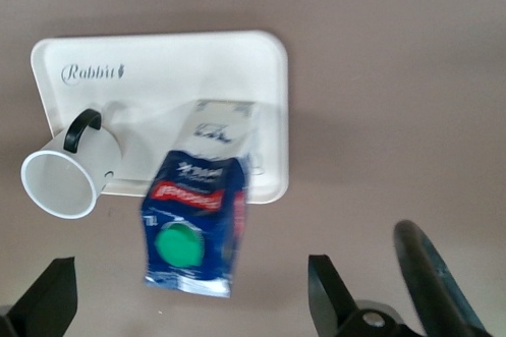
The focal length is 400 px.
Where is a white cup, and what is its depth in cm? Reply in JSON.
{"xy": [65, 175], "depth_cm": 48.8}
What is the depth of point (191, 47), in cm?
43.8
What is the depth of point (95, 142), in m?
0.48
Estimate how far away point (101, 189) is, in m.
0.47
